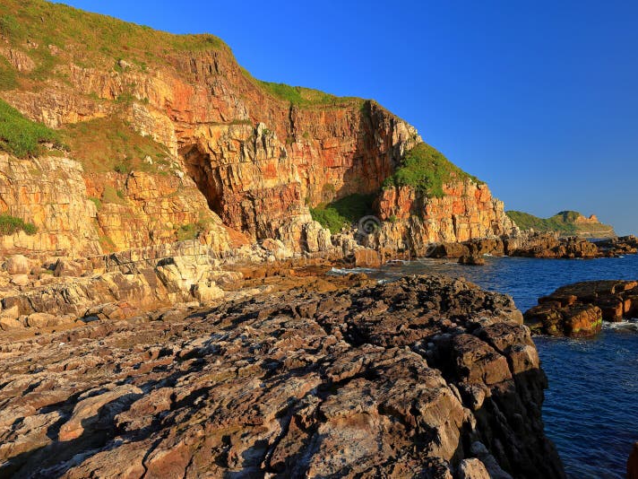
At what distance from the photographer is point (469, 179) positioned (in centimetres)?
7945

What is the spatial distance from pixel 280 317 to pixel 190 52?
6946cm

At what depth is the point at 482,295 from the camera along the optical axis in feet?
48.6

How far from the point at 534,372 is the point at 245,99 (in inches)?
3057

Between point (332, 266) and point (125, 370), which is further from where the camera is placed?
point (332, 266)

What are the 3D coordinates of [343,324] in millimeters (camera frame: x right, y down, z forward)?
(1019, 3563, 13895)

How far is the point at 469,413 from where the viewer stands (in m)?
7.10

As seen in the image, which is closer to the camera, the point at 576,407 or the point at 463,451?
the point at 463,451

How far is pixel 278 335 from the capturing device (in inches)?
521

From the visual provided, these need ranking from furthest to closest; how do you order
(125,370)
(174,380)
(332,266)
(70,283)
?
(332,266), (70,283), (125,370), (174,380)

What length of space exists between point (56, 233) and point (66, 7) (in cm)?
4719

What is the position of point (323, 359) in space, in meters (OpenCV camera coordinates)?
(0.13, 3.51, 9.68)

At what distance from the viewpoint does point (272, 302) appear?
66.6 ft

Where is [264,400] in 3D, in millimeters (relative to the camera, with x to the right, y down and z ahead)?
(-1208, 3559, 7276)

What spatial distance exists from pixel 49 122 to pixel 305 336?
5383cm

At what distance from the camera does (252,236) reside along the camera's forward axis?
68141 mm

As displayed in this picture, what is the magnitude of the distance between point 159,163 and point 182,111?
47.7 feet

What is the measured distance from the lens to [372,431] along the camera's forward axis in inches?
243

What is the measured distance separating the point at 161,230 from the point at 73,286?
90.6 ft

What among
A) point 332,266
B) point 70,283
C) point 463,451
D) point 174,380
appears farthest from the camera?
point 332,266

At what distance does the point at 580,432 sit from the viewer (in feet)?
38.3

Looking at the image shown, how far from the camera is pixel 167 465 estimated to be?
5.75m
